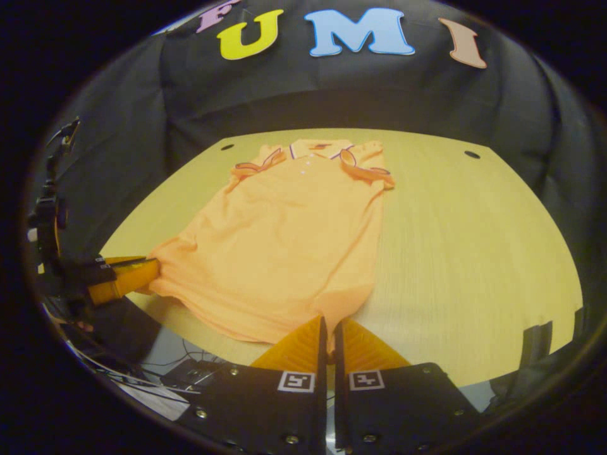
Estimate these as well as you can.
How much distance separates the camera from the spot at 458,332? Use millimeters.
144 mm, roughly.
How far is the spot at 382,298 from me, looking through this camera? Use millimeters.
I'd estimate 202 mm.
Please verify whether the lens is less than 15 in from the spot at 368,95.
No.
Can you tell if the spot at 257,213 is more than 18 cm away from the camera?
Yes.
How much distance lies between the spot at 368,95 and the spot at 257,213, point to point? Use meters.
Close to 0.58 m.
